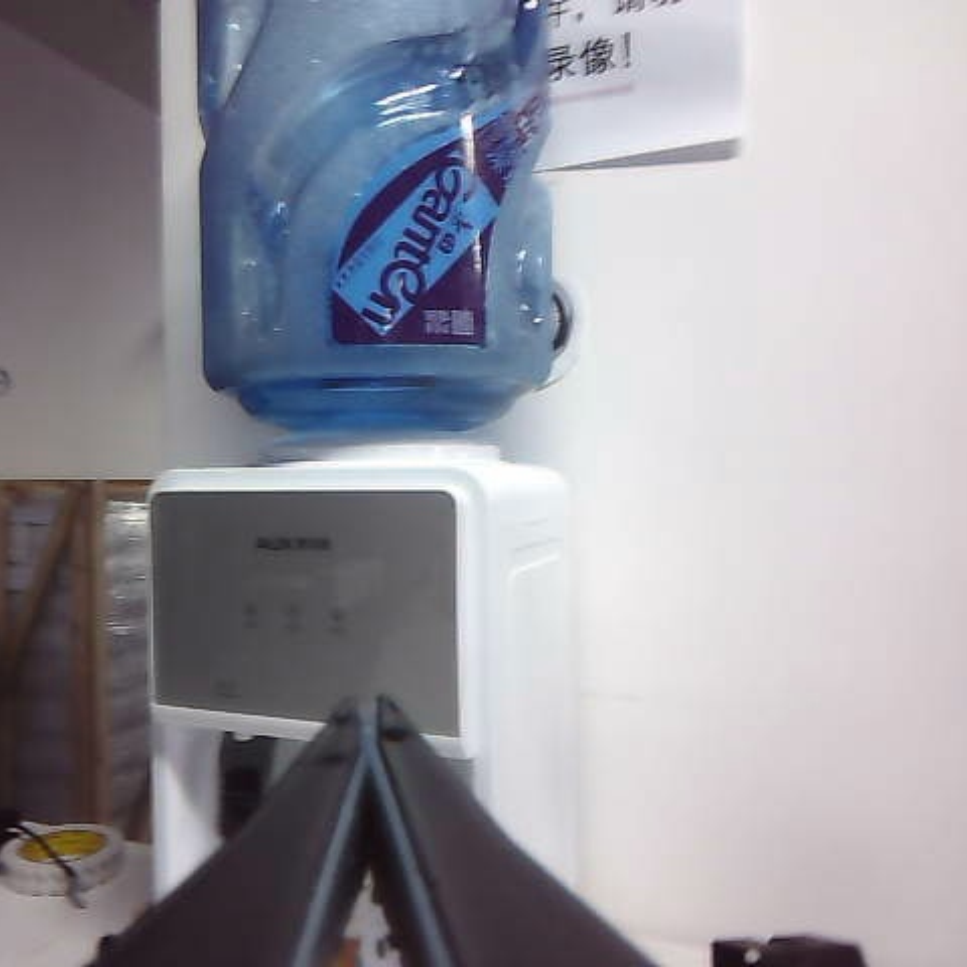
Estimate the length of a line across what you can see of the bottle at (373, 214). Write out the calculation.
Physical span: about 25.0 cm
Opposite edges: (201, 216), (548, 212)
Span in the image = sqrt((548 - 201)^2 + (216 - 212)^2) = 347 px
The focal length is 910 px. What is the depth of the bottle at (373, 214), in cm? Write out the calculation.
Distance from the camera = focal length * physical span / span in the image = 910 * 25.0 / 347 = 65.6 cm
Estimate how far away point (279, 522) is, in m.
0.600
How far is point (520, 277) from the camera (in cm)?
64.8
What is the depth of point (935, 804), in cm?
67.9
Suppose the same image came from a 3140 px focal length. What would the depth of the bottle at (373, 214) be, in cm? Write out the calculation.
Distance from the camera = focal length * physical span / span in the image = 3140 * 25.0 / 347 = 226.2 cm
